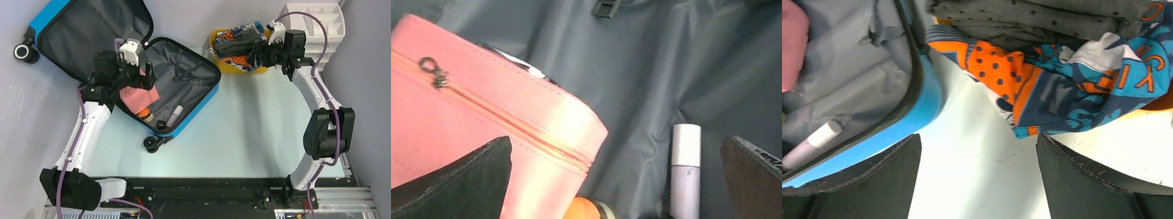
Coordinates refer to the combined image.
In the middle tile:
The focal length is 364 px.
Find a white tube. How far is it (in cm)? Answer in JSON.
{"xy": [685, 175], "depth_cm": 38.2}
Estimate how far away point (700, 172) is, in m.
0.396
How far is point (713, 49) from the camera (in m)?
0.436
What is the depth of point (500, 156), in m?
0.136
